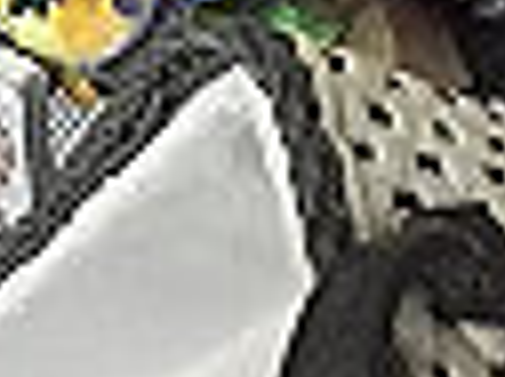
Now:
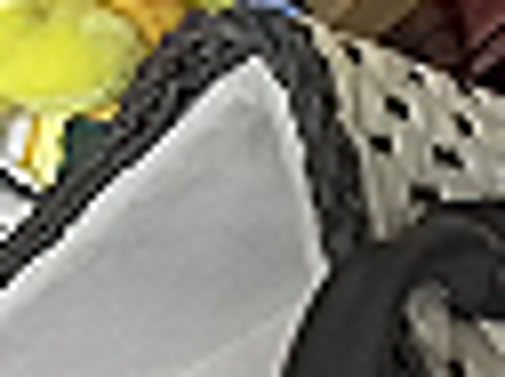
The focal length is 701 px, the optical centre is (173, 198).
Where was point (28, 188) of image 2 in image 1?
out of view
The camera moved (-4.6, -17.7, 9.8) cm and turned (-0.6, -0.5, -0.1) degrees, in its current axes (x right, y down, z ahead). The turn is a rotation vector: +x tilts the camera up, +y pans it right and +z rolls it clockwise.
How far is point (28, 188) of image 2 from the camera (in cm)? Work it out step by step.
Same point in image 1: out of view, so can't triangulate
Depth ≈ 65.9 cm
